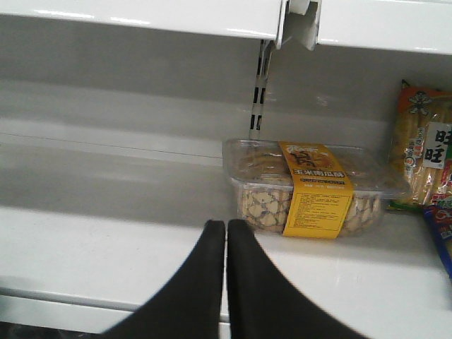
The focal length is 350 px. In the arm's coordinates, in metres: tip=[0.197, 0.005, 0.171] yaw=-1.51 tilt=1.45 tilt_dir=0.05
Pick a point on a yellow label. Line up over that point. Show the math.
Yellow label: at (304, 186)
Where the gripper would land: (217, 312)
Offset right in the image ≈ 0.112 m
Offset up in the image ≈ 0.267 m
Image right, in the arm's axes = (cos(yaw), sin(yaw)) = (cos(-1.51), sin(-1.51)) = (0.061, -0.998)
Image up, in the arm's axes = (-sin(yaw), cos(yaw)) = (0.998, 0.061)
Move = offset right × image right + offset up × image up = 0.112 × (0.061, -0.998) + 0.267 × (0.998, 0.061) = (0.273, -0.095) m
New position = tip + move = (0.197, 0.005) + (0.273, -0.095) = (0.470, -0.090) m
Length of the move = √(0.273² + (-0.095)²) = 0.289 m
Lined up before the move (within 0.02 m)? 0.289 ≥ 0.02, so no
